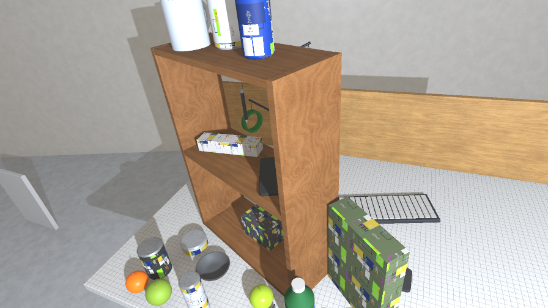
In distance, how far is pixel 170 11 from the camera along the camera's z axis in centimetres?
67.6

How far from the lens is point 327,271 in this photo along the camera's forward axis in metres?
0.886

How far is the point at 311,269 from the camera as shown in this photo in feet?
2.660

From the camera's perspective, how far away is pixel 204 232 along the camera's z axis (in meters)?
1.033

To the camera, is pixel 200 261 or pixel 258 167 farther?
pixel 200 261

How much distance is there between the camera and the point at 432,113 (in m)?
1.146

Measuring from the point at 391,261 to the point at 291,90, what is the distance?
0.374 metres

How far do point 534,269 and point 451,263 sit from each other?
207 millimetres

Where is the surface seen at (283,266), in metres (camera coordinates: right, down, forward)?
(0.028, 0.330, 0.910)

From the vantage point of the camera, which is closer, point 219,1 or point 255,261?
point 219,1

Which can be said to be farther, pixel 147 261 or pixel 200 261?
pixel 200 261

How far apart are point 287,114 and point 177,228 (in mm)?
751

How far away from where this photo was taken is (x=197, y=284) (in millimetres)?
755

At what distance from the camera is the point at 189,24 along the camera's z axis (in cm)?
69.1

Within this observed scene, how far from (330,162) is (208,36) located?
414mm

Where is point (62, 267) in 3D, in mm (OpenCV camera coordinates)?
(-1511, 813, 2219)

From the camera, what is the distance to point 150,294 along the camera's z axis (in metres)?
0.828
